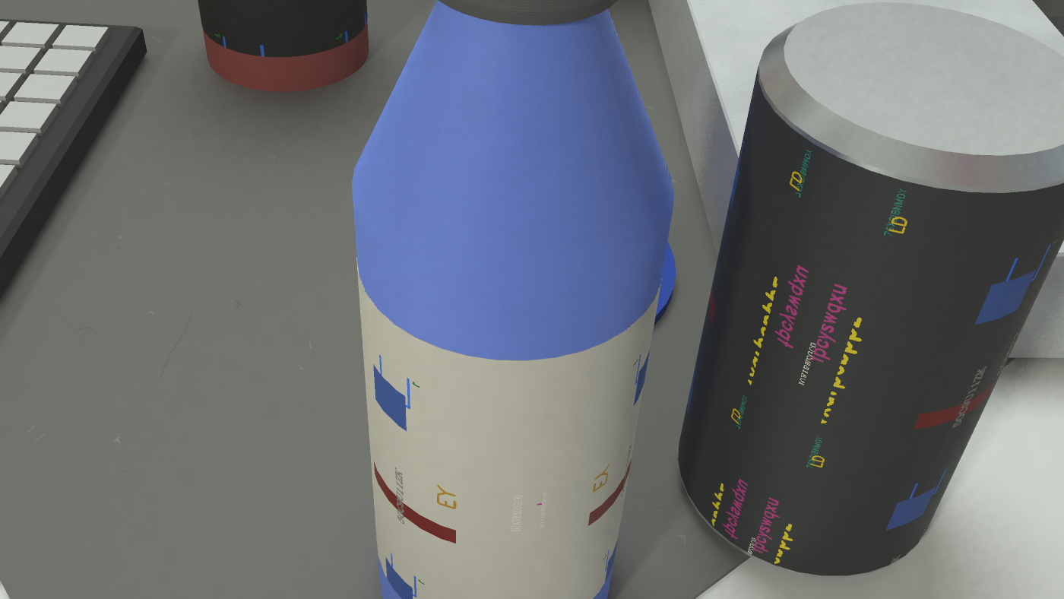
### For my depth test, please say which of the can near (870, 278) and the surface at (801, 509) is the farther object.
surface at (801, 509)

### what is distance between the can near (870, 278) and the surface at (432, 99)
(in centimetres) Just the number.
9.1

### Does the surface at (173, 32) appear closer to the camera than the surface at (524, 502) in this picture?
No

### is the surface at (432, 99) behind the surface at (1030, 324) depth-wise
No

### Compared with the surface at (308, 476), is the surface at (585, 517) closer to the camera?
Yes

